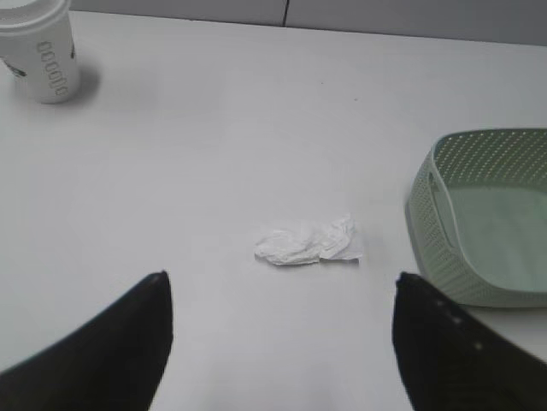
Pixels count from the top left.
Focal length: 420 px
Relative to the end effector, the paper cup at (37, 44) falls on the left.
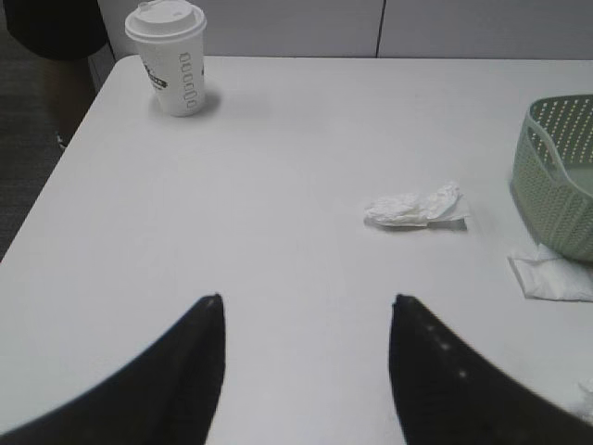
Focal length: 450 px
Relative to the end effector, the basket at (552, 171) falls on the right.
